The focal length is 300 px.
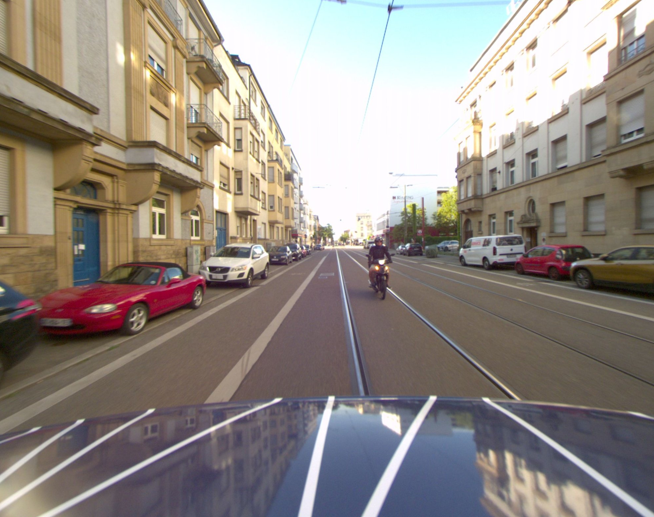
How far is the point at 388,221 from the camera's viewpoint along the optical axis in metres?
71.5

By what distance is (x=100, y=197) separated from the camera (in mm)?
9968

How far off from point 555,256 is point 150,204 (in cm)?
1640

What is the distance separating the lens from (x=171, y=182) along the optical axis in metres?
12.5

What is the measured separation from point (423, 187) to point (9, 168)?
69.9 metres

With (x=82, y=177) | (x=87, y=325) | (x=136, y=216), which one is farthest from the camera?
(x=136, y=216)

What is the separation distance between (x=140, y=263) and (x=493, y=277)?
15.0 m

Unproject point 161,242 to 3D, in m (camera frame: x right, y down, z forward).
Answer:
(-6.80, -0.69, 12.49)

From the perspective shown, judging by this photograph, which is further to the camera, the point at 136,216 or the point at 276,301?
the point at 136,216

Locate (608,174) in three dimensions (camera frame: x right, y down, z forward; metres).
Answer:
(12.26, -3.65, 12.68)

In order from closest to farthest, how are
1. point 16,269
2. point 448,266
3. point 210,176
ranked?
point 16,269 < point 210,176 < point 448,266

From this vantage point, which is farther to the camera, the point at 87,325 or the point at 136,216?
the point at 136,216

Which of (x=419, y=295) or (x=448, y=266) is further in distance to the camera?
(x=448, y=266)

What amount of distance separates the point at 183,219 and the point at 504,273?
54.8ft

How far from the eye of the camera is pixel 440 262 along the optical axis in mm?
24197

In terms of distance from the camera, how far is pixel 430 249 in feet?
97.1

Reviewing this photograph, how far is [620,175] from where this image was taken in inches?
478

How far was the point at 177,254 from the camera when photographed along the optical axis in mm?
13724

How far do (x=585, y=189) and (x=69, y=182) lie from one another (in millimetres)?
20813

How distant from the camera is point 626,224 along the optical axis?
12667mm

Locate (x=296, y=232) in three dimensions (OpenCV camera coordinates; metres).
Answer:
(-5.04, -4.41, 51.08)

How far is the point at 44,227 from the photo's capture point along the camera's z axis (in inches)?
297

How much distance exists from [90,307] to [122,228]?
21.6 feet
